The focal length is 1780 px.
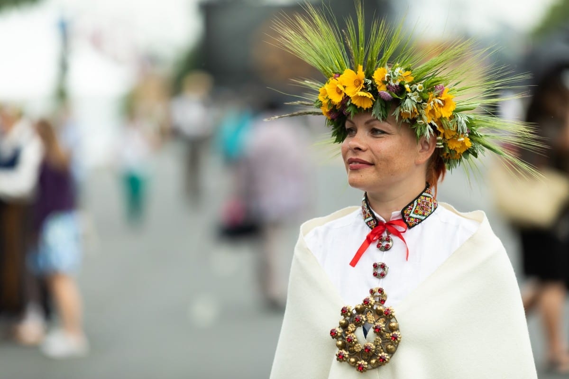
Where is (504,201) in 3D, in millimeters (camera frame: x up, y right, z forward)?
(-90, 1598, 12931)

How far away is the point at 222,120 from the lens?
174ft

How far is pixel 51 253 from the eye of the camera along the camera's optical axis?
14.8 meters

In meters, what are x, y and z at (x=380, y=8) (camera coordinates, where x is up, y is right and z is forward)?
(1.10, 0.58, 10.80)

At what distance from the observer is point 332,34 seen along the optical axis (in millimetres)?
6028

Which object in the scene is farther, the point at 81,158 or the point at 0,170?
the point at 81,158

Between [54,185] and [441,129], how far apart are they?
9494 mm

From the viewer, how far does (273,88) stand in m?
6.37

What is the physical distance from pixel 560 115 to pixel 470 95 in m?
6.91

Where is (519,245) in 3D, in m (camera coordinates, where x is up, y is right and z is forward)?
(-0.42, 1.77, 13.39)

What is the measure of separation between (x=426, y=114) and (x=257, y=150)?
11.9m

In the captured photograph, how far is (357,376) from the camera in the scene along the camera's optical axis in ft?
18.2

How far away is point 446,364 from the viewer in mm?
5396

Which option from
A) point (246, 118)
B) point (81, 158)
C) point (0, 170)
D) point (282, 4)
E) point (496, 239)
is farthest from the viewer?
point (81, 158)

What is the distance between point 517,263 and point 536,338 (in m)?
4.18

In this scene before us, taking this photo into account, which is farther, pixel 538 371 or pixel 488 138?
pixel 538 371

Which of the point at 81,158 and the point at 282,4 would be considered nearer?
the point at 282,4

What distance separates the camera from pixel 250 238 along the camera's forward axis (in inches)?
731

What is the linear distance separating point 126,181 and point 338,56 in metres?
21.9

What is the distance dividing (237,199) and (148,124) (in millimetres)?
28617

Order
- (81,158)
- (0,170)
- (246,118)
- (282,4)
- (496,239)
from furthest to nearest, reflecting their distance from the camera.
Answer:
1. (81,158)
2. (246,118)
3. (0,170)
4. (282,4)
5. (496,239)

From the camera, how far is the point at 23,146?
630 inches

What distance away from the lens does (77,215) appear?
1541 cm
